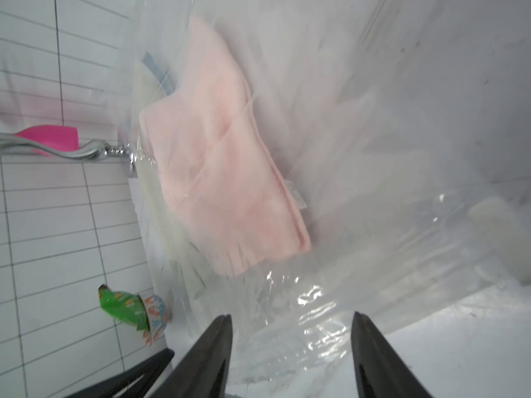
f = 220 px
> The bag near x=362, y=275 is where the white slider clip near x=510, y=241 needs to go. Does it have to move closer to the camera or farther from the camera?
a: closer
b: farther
b: farther
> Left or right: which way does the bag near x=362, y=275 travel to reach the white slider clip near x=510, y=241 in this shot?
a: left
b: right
b: right
